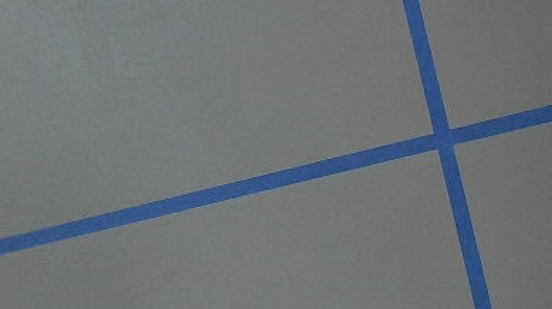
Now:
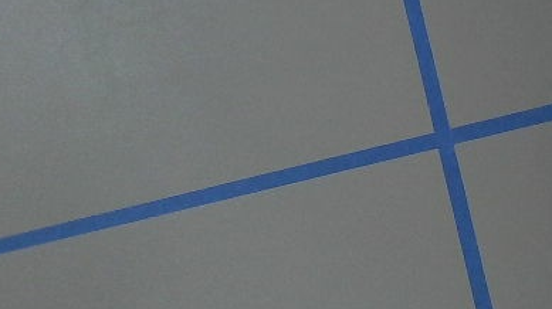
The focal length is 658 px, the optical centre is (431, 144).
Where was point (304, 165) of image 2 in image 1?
[303, 165]
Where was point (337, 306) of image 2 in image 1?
[336, 307]
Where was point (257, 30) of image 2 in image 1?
[257, 31]
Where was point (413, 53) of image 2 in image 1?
[413, 53]
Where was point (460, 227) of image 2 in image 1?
[459, 228]
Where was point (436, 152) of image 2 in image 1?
[435, 153]
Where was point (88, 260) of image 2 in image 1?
[87, 261]
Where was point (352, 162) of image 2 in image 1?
[352, 163]
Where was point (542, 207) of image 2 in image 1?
[542, 208]
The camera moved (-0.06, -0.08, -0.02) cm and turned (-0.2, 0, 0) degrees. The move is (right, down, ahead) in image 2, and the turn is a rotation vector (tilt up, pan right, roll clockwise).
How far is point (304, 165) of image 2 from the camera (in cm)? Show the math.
Same point in image 1: (303, 165)
Lens distortion: small
With the camera's turn undone = (303, 165) rotated by (0.2, 0, 0) degrees = (303, 163)
Parallax in y = 163 - 165 = -2 px, too small to triangulate
Depth: about 42.2 cm
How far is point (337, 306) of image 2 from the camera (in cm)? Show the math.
Same point in image 1: (336, 307)
Lens distortion: small
With the camera's turn undone = (336, 307) rotated by (0.2, 0, 0) degrees = (336, 305)
Parallax in x = 336 - 337 = -1 px, too small to triangulate
Depth: about 41.4 cm
